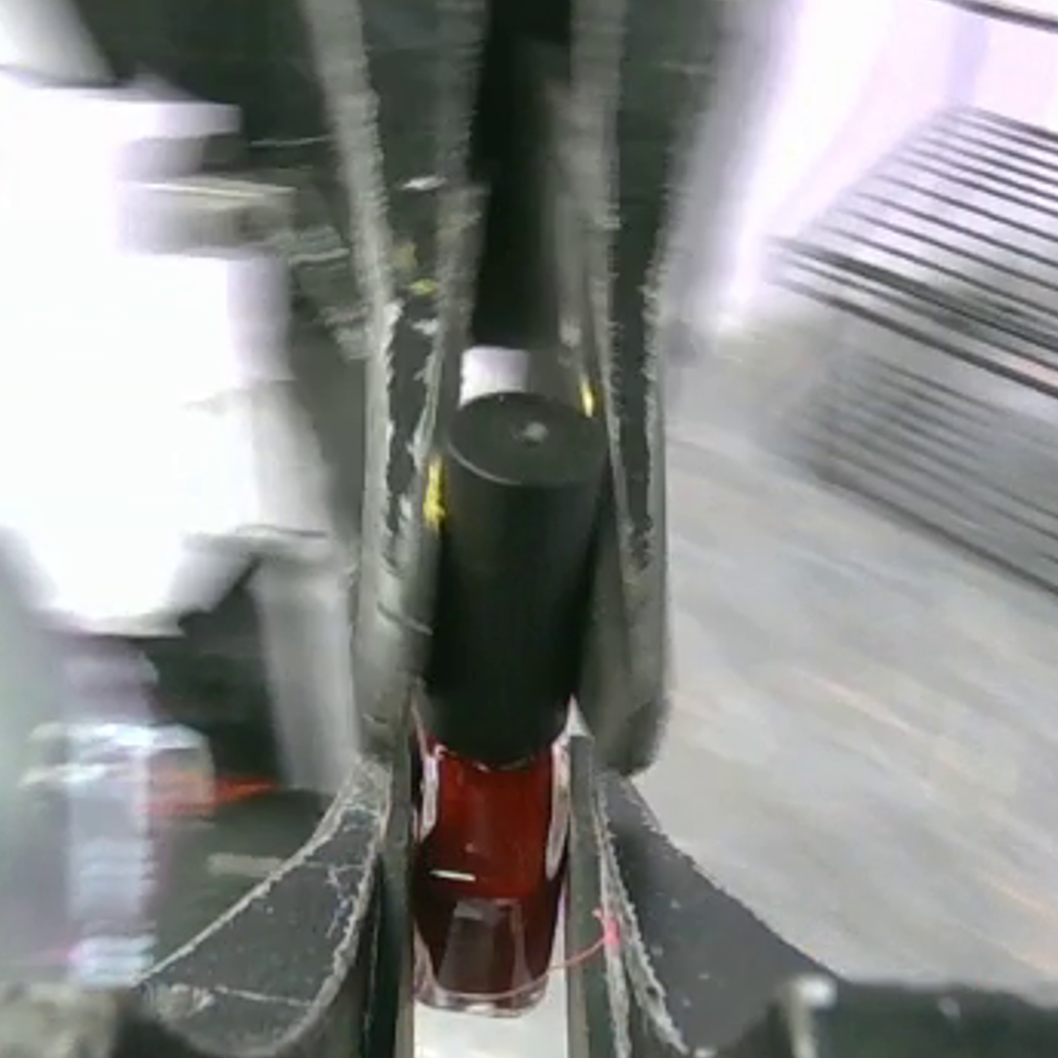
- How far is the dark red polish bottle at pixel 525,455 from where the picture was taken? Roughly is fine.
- 10 cm
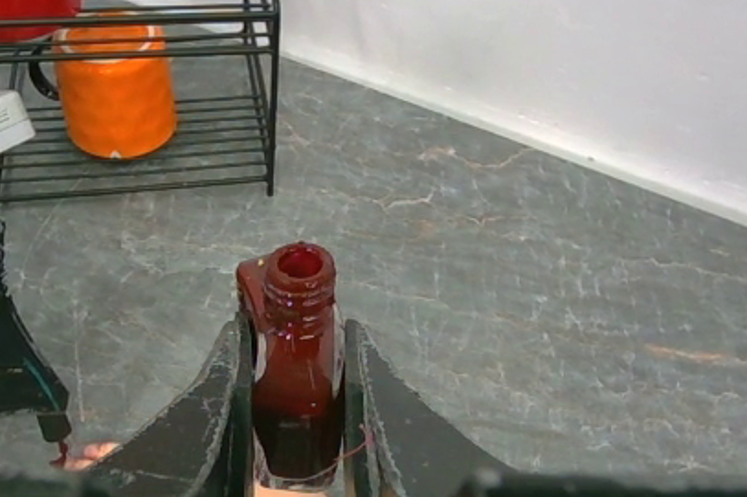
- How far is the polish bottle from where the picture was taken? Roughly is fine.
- 12 cm
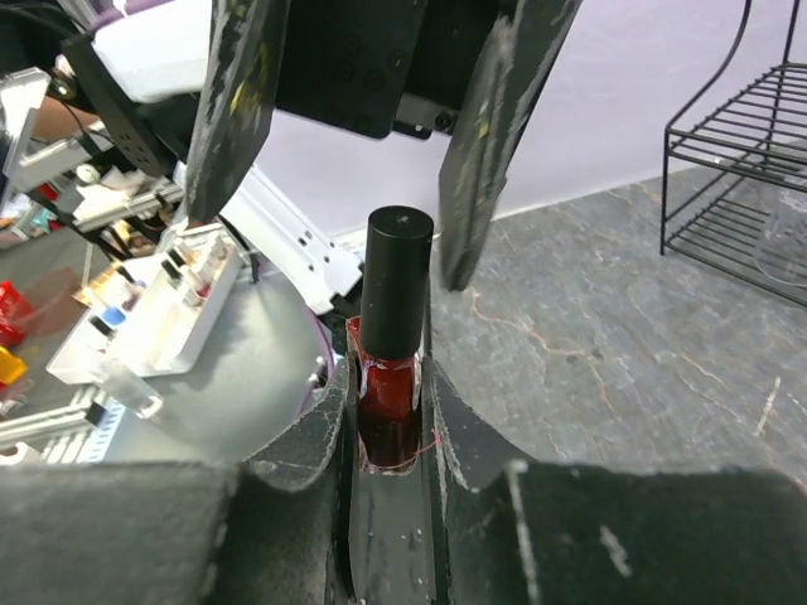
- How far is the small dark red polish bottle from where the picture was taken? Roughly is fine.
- 12 cm
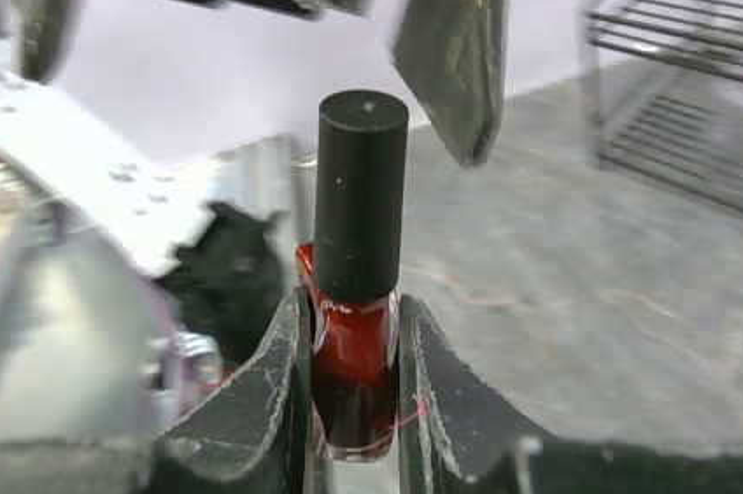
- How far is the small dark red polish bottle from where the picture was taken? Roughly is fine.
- 12 cm
